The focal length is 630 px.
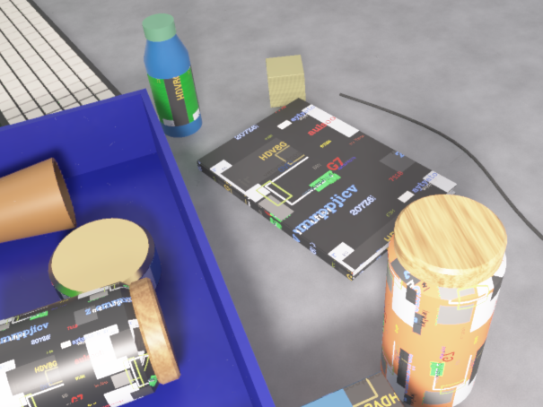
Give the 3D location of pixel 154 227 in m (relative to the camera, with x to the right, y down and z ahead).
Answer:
(-0.105, 0.021, 0.568)

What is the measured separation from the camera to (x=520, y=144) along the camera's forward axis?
610 millimetres

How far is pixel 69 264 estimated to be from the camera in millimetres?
497

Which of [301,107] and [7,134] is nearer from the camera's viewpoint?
[7,134]

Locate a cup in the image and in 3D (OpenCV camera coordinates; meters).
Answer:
(11, 208), at (-0.217, 0.004, 0.527)

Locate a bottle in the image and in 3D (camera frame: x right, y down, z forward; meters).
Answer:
(170, 77), at (-0.098, -0.123, 0.612)

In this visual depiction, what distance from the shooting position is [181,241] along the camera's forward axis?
55.2 cm

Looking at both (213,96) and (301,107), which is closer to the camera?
(301,107)

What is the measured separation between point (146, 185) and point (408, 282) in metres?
0.337

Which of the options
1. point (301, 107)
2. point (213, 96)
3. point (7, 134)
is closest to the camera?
point (7, 134)

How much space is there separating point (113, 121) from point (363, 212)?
253mm

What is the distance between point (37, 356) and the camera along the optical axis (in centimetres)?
38.9

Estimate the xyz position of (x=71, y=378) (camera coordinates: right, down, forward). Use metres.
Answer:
(-0.124, 0.108, 0.390)

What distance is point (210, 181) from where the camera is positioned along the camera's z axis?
61.0 cm

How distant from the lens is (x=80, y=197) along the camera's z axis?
1.984 feet

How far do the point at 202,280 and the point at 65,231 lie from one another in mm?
145

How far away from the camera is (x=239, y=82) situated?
0.728m

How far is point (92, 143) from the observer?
612 millimetres

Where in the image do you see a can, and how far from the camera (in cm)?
(103, 257), 49.9 cm

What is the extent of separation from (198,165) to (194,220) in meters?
0.159
